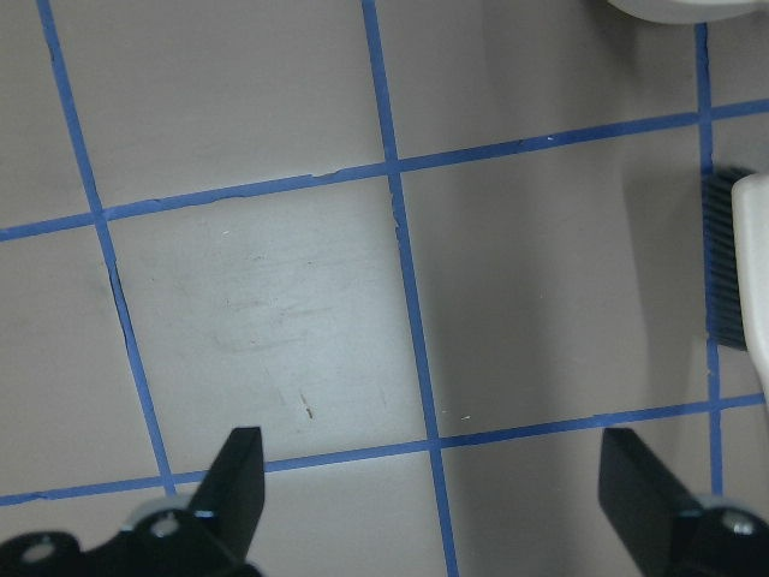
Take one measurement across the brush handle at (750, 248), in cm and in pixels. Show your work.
True size ≈ 13.3 cm
Edge pixels: (750, 176), (750, 356)
Size in pixels = 356 − 176 = 180 px
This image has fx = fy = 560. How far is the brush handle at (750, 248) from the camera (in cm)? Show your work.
Distance = focal length × true size ÷ size in pixels = 560 × 13.3 ÷ 180 = 41.4 cm
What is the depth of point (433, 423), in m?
0.483
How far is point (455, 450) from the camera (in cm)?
48.8
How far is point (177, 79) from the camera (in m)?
0.427
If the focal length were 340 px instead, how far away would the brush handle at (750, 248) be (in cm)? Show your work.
Distance = focal length × true size ÷ size in pixels = 340 × 13.3 ÷ 180 = 25.1 cm
